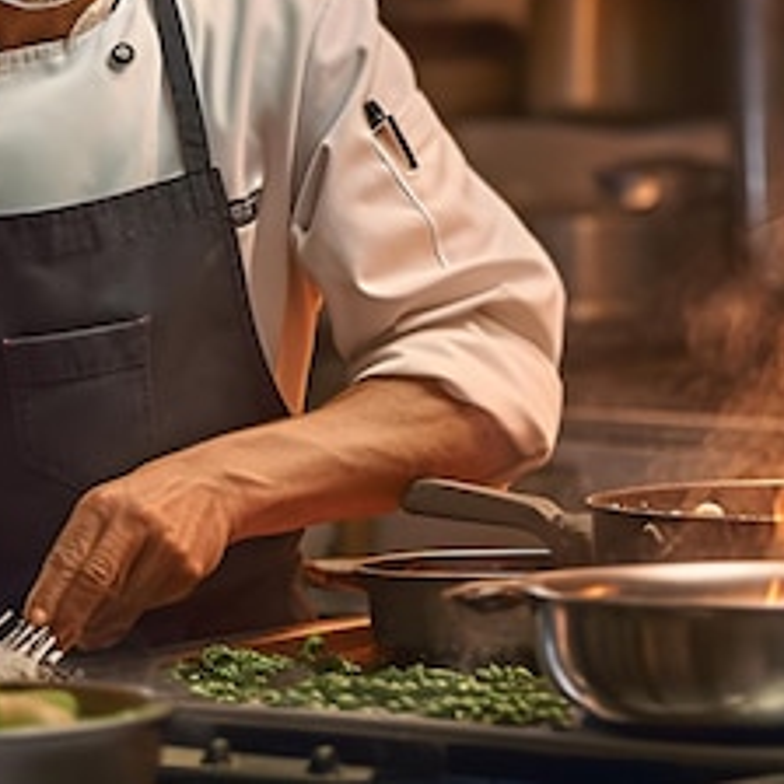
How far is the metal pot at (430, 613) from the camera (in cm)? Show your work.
Endpoints: (307, 568), (554, 568)
Real size ≈ 16.7 cm
Size in the image = 554 - 307 = 247 px
Focal length ≈ 3610 px
Distance from the camera = focal length · real size / size in the image = 3610 · 16.7 / 247 = 244.1 cm
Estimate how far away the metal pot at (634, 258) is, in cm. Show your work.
Endpoints: (531, 224), (740, 224)
Real size ≈ 25.0 cm
Size in the image = 740 - 531 = 209 px
Distance from the camera = focal length · real size / size in the image = 3610 · 25.0 / 209 = 431.8 cm
